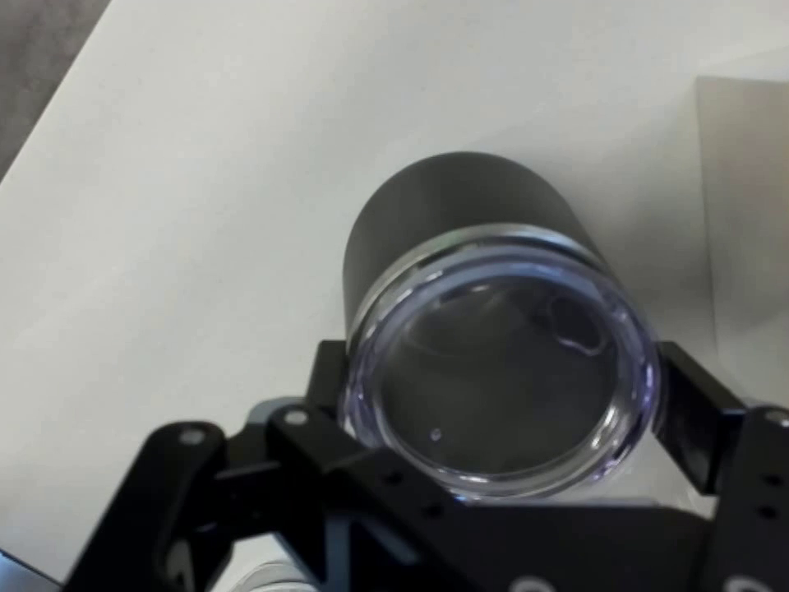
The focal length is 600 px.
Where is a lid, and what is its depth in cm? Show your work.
Location: (504, 387)
Opposite edges: (377, 299), (635, 440)
Size in the image = √((635 - 377)² + (440 - 299)²) = 294 px
Actual size ≈ 7.9 cm
Depth = focal length · actual size / size in the image = 600 · 7.9 / 294 = 16.1 cm
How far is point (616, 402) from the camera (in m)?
0.160
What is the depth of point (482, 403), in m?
0.164
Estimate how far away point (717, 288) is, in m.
0.261
